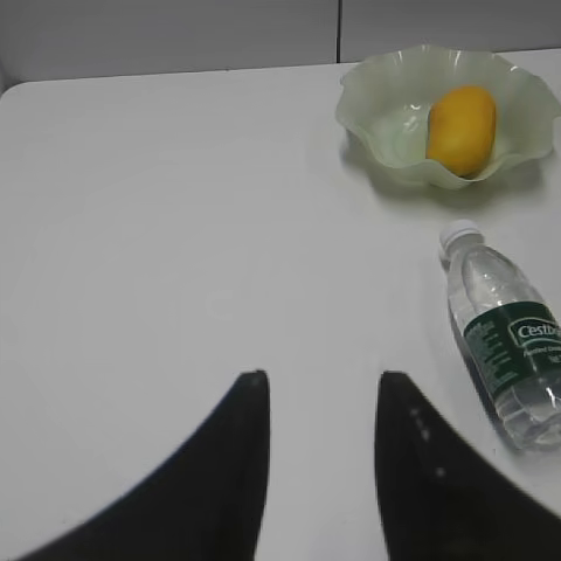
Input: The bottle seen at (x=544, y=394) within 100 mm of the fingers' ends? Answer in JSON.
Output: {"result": false}
